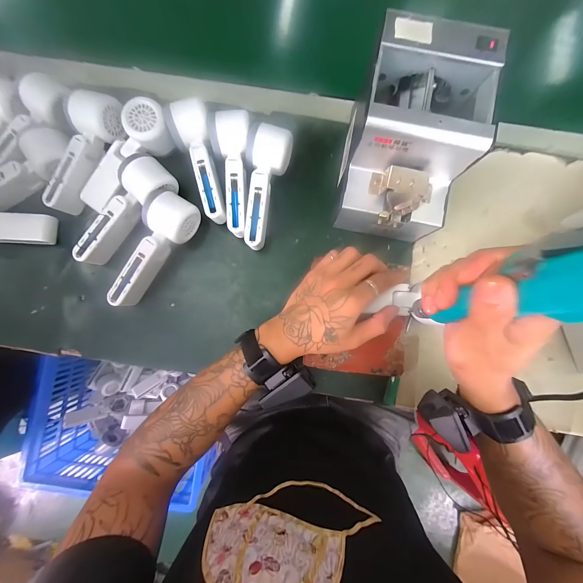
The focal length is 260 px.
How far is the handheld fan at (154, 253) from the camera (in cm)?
34.7
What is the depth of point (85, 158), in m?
0.32
